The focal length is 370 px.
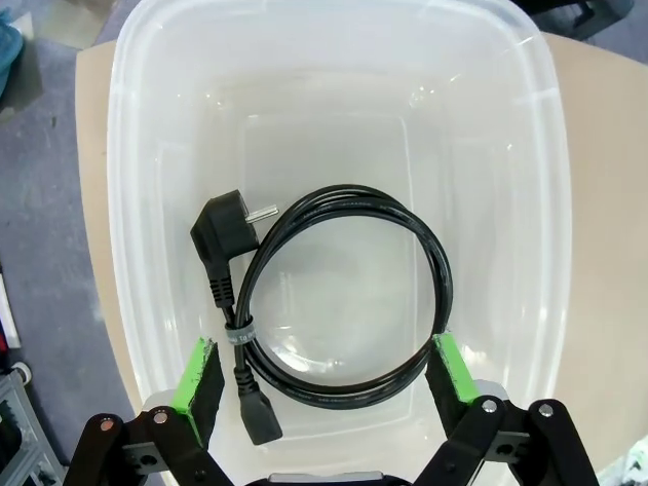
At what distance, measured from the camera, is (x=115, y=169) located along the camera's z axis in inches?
5.03

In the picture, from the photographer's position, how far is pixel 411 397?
0.928ft

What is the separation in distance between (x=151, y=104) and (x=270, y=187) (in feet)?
0.344

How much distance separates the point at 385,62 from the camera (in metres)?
0.220

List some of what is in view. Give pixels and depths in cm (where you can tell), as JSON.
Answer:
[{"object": "bin", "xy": [120, 201], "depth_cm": 12.9}, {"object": "coiled cable", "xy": [342, 194]}]

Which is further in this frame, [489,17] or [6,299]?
[6,299]

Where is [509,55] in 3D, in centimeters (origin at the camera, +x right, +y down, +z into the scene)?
(9.9, -10.0, 16.4)

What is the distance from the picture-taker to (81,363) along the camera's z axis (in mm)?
1063

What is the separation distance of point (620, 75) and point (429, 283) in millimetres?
345

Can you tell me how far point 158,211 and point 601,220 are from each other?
15.40 inches

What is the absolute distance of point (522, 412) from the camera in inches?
3.73

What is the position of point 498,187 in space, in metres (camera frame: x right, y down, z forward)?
(0.104, -0.033, 0.204)

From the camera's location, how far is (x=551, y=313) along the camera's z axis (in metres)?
0.173

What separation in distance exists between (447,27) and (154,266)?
18.5 centimetres

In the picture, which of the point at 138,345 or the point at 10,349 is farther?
the point at 10,349

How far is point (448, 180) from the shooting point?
256 millimetres

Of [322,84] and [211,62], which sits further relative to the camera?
[322,84]

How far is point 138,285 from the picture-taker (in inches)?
5.30
